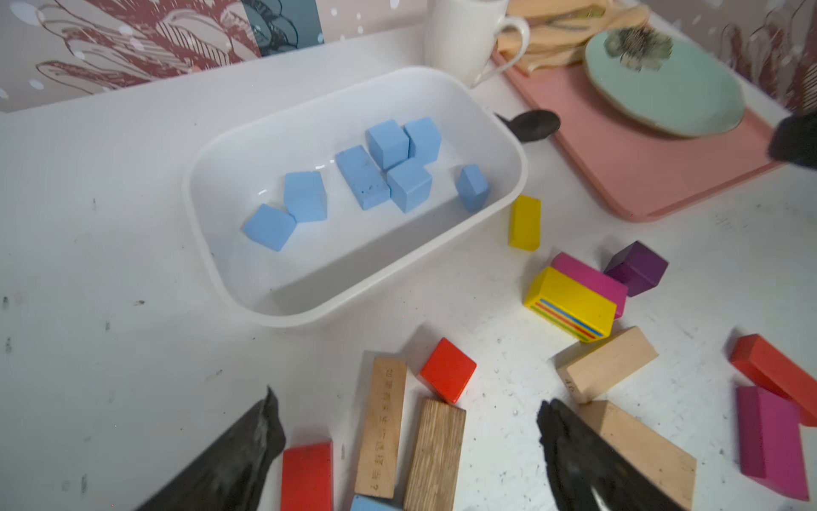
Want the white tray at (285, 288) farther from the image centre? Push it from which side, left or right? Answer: Right
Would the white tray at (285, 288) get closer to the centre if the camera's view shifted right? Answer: No
